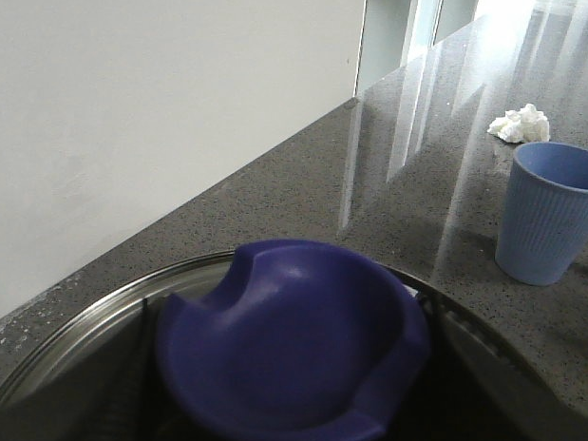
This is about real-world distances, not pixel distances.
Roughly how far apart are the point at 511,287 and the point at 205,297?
0.361 m

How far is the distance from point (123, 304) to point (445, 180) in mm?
464

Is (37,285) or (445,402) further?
(37,285)

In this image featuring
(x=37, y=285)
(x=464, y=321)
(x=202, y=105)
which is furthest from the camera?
(x=202, y=105)

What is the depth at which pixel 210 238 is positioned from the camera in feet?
1.444

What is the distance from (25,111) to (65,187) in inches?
2.51

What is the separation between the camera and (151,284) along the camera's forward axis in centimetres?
18.6

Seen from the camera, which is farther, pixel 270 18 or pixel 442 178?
pixel 442 178

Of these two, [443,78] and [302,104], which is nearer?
[302,104]

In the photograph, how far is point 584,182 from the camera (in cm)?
38.1

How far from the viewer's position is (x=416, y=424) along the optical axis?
11.4 centimetres

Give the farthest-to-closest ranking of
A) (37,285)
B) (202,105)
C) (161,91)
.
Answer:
(202,105)
(161,91)
(37,285)

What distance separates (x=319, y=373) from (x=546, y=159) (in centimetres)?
36.3

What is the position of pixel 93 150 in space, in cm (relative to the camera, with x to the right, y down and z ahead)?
(-15.3, -5.3, 35.8)

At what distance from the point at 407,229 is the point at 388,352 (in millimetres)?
382

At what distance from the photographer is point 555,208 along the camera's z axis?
0.347 m

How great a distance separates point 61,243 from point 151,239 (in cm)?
8.1

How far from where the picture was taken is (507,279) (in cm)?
41.9

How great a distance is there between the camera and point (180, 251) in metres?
0.421

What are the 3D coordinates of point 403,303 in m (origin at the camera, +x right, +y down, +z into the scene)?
(0.026, 0.020, 0.114)

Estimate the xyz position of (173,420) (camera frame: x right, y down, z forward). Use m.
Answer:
(-0.030, 0.049, 0.119)

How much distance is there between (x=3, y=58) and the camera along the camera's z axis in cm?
28.3

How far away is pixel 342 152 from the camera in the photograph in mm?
598
